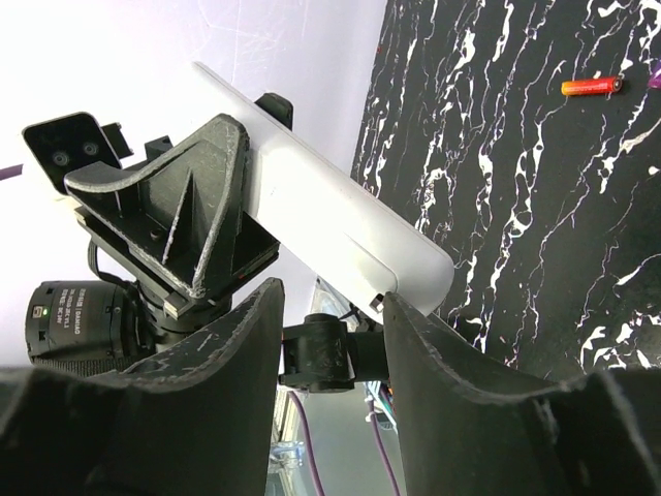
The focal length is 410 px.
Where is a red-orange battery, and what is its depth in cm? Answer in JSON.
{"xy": [591, 86], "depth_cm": 29.9}
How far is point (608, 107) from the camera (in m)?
0.29
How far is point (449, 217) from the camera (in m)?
0.45
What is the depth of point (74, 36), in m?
0.55
